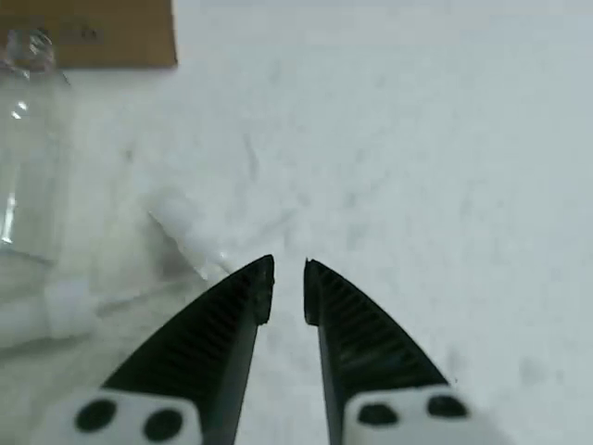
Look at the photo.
Estimate the distance from the camera to the point at x=77, y=269. Use centimeters. Answer in a sentence.
The point at x=77, y=269 sits about 19 centimeters away.
The point at x=256, y=73 is less than 52 centimeters from camera, true? Reply YES or NO.
YES
Give me the range from the camera to the point at x=345, y=323. Use centimeters. Answer in a sentence.
It's roughly 11 centimeters from the lens.
Compute the depth of the point at x=314, y=295 in camera coordinates. Use centimeters. Answer in a sentence.
It's roughly 13 centimeters from the lens.
Do you think the point at x=457, y=165 or the point at x=429, y=375 is closer to the camera? Answer in a sentence.
It looks like the point at x=429, y=375 is nearer.
